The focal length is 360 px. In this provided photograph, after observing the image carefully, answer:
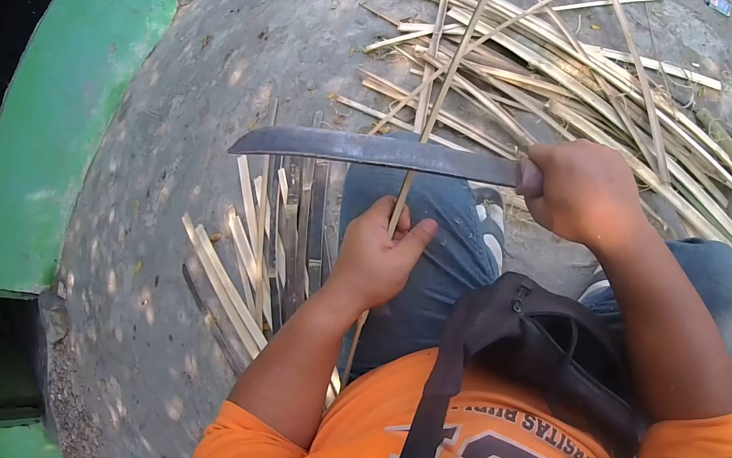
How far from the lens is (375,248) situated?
1.108 feet

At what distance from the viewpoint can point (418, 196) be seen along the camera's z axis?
1.304ft

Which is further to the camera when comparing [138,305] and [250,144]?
[138,305]

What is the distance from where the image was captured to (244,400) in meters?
0.319

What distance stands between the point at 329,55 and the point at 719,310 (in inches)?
41.98

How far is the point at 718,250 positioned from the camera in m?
0.263

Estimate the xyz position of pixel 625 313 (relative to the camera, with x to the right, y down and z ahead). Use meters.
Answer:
(0.219, 0.073, 0.244)

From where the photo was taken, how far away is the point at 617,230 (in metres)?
0.243

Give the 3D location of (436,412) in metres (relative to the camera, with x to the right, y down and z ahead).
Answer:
(0.042, 0.120, 0.212)

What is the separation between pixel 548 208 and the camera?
0.290 m

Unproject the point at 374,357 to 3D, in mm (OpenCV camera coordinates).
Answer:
(7, 152, 414)

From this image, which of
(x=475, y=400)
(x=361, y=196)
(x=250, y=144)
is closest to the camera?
(x=475, y=400)

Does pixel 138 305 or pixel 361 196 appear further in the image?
pixel 138 305

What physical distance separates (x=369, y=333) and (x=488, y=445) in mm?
201

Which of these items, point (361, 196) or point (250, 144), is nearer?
point (250, 144)

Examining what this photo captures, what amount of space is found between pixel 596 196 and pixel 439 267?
192 millimetres

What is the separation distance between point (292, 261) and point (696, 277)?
2.542 ft

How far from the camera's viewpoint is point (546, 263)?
2.291 ft

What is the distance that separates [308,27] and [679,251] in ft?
3.782

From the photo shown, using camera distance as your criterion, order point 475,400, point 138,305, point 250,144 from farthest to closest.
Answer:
point 138,305 > point 250,144 > point 475,400

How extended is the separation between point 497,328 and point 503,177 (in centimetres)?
13.8

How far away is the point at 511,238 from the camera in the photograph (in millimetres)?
731

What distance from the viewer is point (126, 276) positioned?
3.388 ft
